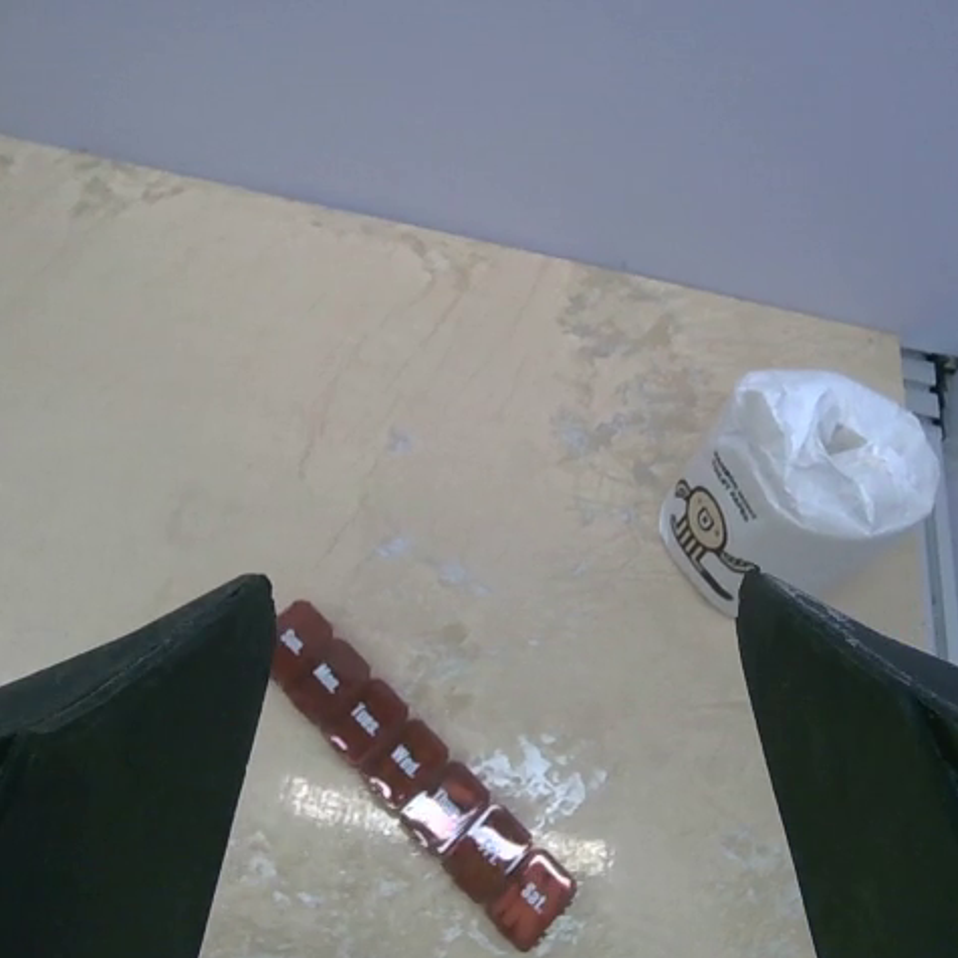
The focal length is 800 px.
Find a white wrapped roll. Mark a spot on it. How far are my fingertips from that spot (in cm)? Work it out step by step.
Where the fingertips would meet: pixel (504, 592), depth ≈ 14.9 cm
White wrapped roll: pixel (809, 483), depth ≈ 36.2 cm
Forward = object depth − fingertip depth = 36.2 − 14.9 = 21.3 cm
Right of the fingertips ≈ 13.8 cm
Down from the fingertips ≈ -2.4 cm
Distance = √(forward² + right² + down²) = √(21.3² + 13.8² + (-2.4)²) = 25.5 cm
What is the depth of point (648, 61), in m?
0.45
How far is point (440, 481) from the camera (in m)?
0.48
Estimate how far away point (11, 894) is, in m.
0.07
